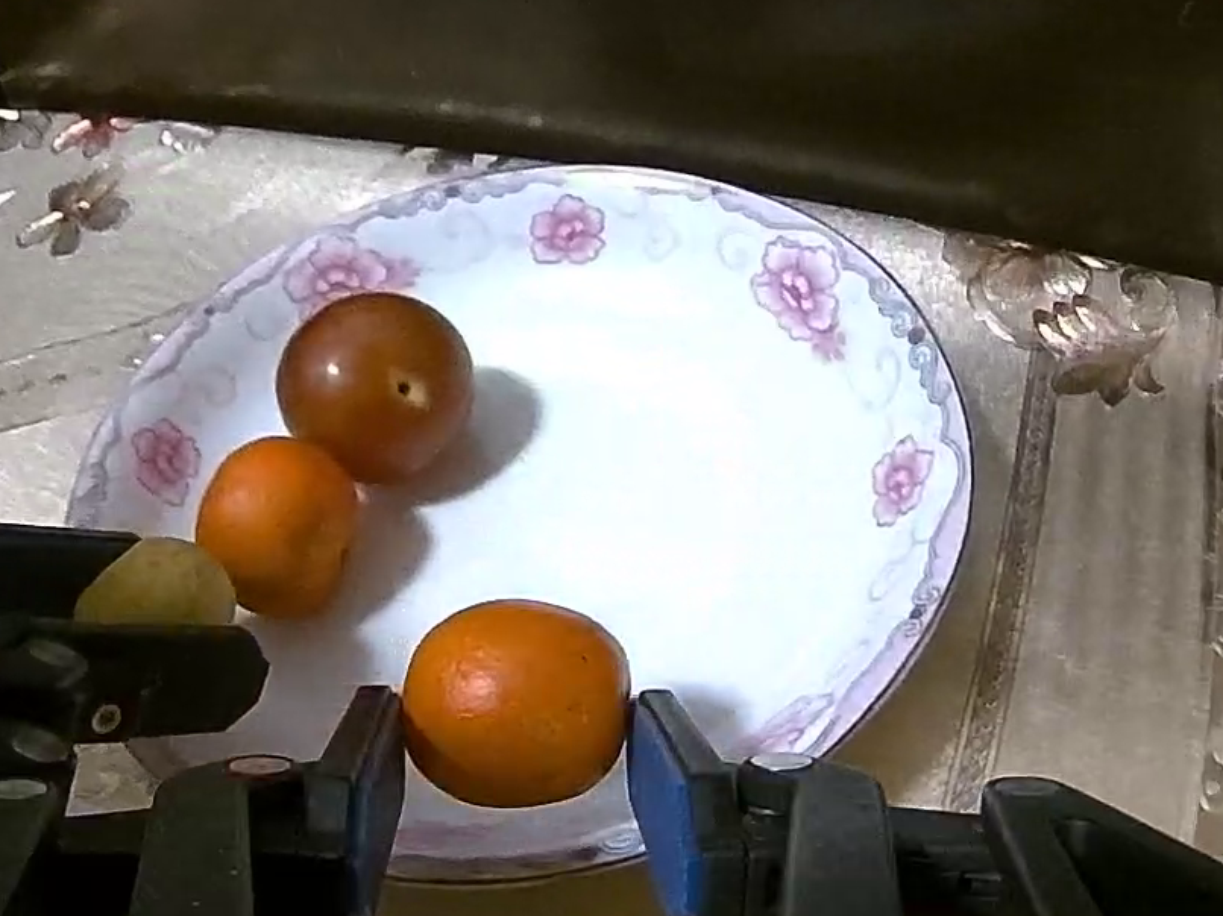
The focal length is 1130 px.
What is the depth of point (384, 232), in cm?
27.7
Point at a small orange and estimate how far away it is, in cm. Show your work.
Location: (513, 704)
Edges: (515, 601), (515, 806)
Span in pixels = 806 - 601 = 205 px
Real span ≈ 2.6 cm
Depth = focal length × real span / span in pixels = 1130 × 2.6 / 205 = 14.3 cm
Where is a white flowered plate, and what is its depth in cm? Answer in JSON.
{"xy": [715, 445], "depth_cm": 23.8}
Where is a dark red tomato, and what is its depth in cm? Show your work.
Location: (378, 376)
Edges: (300, 327), (455, 437)
Span in pixels = √((455 - 300)² + (437 - 327)²) = 190 px
Real span ≈ 4.0 cm
Depth = focal length × real span / span in pixels = 1130 × 4.0 / 190 = 23.8 cm
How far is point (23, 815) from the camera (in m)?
0.08
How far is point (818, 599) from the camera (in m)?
0.20
